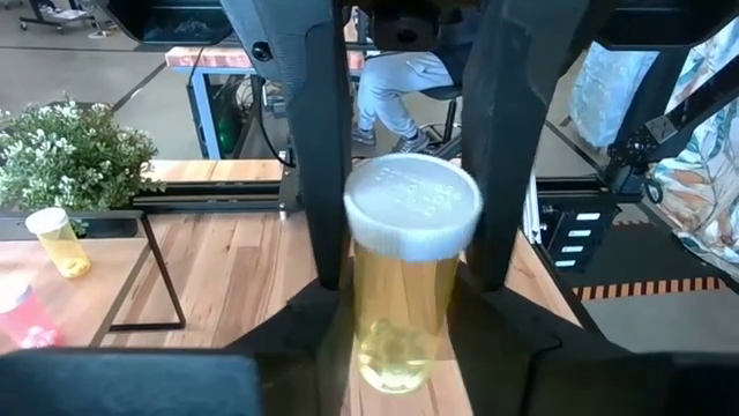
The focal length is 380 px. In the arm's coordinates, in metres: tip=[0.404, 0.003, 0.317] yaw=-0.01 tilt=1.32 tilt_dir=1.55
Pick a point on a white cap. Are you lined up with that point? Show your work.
White cap: at (412, 208)
Going straight down, the gripper lands at: (406, 276)
Offset right in the image: about -0.002 m
Offset up in the image: about -0.016 m, ignoring height (the point only appears above the landing spot because of the viewpoint)
Image right, in the arm's axes = (cos(yaw), sin(yaw)) = (cos(-0.01), sin(-0.01)) = (1.000, -0.010)
Image up, in the arm's axes = (-sin(yaw), cos(yaw)) = (0.010, 1.000)
Move = offset right * image right + offset up * image up = -0.002 * (1.000, -0.010) + (-0.016) * (0.010, 1.000) = (-0.002, -0.016) m
Target = tip + move = (0.404, 0.003) + (-0.002, -0.016) = (0.402, -0.013) m
Length of the move = sqrt((-0.002)^2 + (-0.016)^2) = 0.016 m
Lined up (within 0.02 m)? 0.016 < 0.02, so yes
